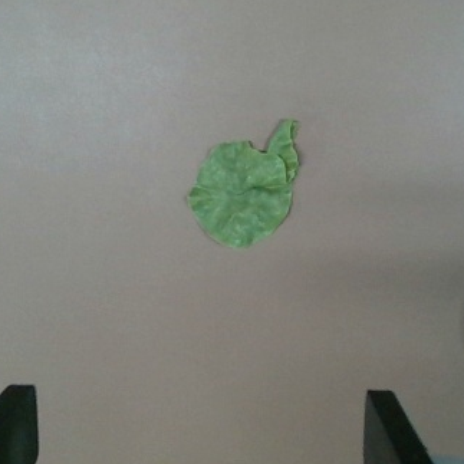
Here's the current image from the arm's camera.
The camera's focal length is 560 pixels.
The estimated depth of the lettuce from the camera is 60.1 cm.
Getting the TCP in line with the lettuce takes 1.6 cm to the right and 4.2 cm up.
